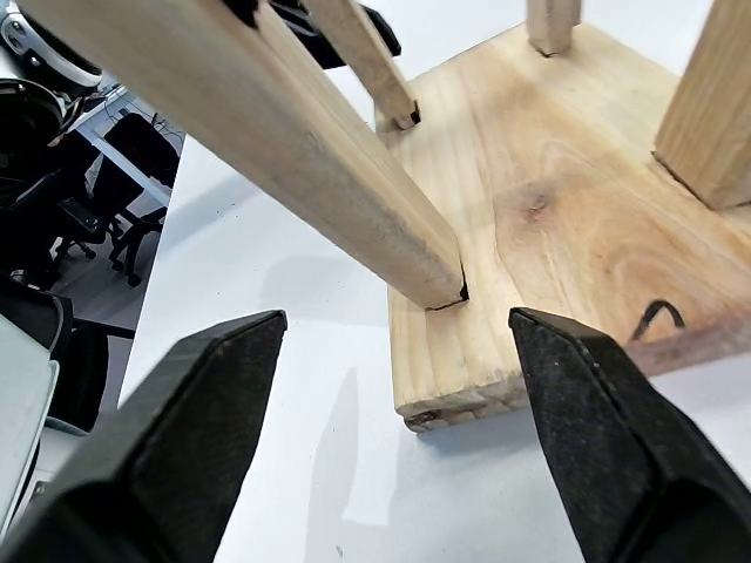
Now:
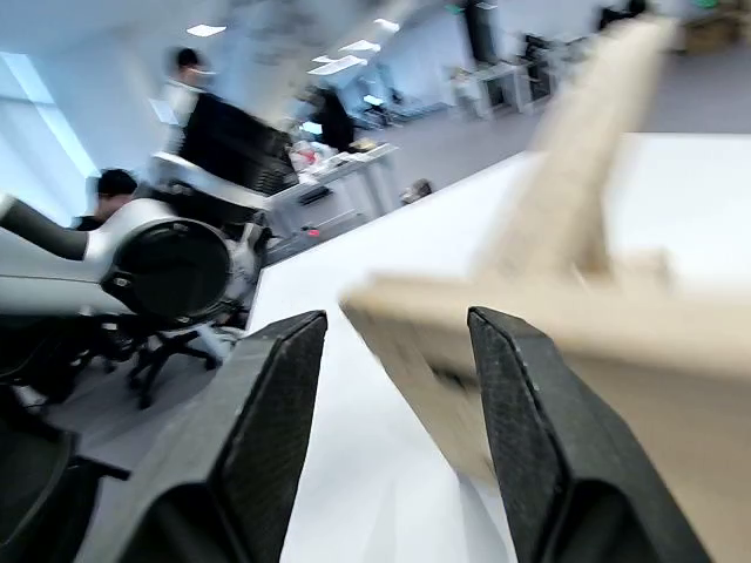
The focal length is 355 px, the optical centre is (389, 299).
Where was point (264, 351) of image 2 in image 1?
on the gripper
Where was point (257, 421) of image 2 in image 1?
on the gripper
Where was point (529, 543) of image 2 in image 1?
on the gripper
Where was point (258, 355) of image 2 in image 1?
on the gripper
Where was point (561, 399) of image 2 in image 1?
on the gripper
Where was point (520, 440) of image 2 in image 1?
on the gripper
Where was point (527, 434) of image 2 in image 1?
on the gripper
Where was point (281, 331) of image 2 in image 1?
on the gripper
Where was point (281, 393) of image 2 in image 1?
on the gripper
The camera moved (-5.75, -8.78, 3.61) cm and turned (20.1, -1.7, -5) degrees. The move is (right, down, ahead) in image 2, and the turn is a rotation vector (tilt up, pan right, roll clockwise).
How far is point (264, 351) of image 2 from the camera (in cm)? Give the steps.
Same point in image 1: it moves with the camera, so can't triangulate
Depth by eye ≈ 7.0 cm
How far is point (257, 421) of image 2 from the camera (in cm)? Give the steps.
Same point in image 1: it moves with the camera, so can't triangulate
Depth by eye ≈ 6.0 cm
